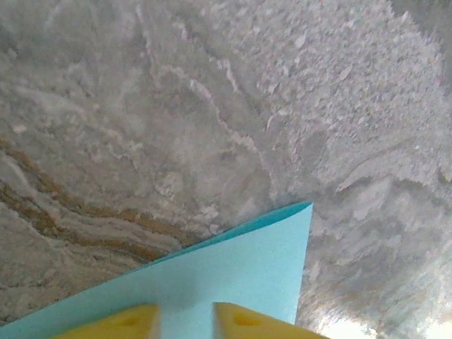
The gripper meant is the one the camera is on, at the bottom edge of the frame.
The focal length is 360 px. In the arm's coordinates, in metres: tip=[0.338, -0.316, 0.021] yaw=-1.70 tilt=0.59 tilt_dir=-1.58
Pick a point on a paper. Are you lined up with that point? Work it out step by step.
Paper: at (250, 266)
Where the gripper would land: (174, 312)
Error right in the picture ≈ 0.027 m
Error up in the picture ≈ 0.005 m
Picture right, in the arm's axes = (cos(yaw), sin(yaw)) = (cos(-1.70), sin(-1.70)) = (-0.129, -0.992)
Picture up, in the arm's axes = (-sin(yaw), cos(yaw)) = (0.992, -0.129)
Move = error right × picture right + error up × picture up = 0.027 × (-0.129, -0.992) + 0.005 × (0.992, -0.129) = (0.001, -0.027) m
New position = tip + move = (0.338, -0.316) + (0.001, -0.027) = (0.339, -0.343) m
Length of the move = √(0.001² + (-0.027)²) = 0.027 m
Lined up (within 0.02 m)? 0.027 ≥ 0.02, so no
